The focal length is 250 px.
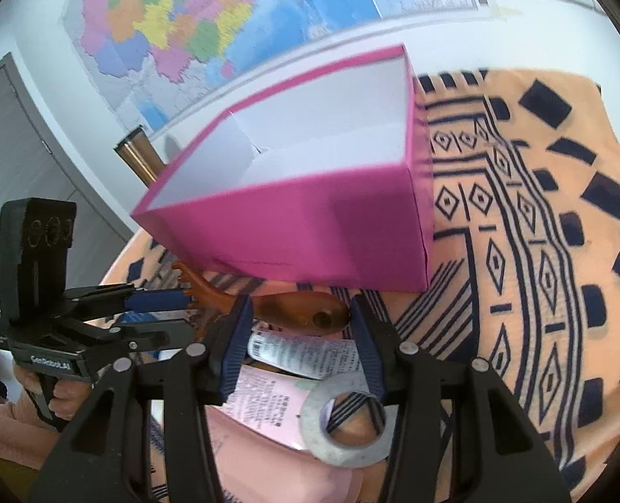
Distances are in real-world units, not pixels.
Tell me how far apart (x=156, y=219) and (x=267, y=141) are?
25.0 cm

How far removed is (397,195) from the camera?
0.10 metres

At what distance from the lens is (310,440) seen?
0.11m

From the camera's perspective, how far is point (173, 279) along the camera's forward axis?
1.005 ft

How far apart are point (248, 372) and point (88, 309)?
14.0cm

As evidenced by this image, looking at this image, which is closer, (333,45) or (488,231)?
(488,231)

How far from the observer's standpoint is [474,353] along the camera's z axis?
11.8cm

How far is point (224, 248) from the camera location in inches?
8.05

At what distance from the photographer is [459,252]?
16.4 centimetres

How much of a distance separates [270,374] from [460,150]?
0.914 feet

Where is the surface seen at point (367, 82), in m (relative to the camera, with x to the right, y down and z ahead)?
(0.073, -0.205, 0.256)

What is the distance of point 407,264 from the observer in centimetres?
13.8

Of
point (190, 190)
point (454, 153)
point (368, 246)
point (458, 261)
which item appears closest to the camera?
point (368, 246)

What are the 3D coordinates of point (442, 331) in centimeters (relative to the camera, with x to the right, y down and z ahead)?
(8.2, 5.0, 13.7)

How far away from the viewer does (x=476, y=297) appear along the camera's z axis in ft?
0.45

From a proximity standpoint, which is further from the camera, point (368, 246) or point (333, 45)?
point (333, 45)

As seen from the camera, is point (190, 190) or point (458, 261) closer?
point (458, 261)

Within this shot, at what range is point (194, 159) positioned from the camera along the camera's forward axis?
1.025 ft

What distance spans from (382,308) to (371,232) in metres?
0.07

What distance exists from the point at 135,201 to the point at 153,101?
30.30 inches

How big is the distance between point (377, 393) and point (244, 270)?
0.19 m

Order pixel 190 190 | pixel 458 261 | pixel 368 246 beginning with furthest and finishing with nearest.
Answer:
pixel 190 190 → pixel 458 261 → pixel 368 246

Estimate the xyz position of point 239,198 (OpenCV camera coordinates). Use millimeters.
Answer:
(-40, -29, 137)
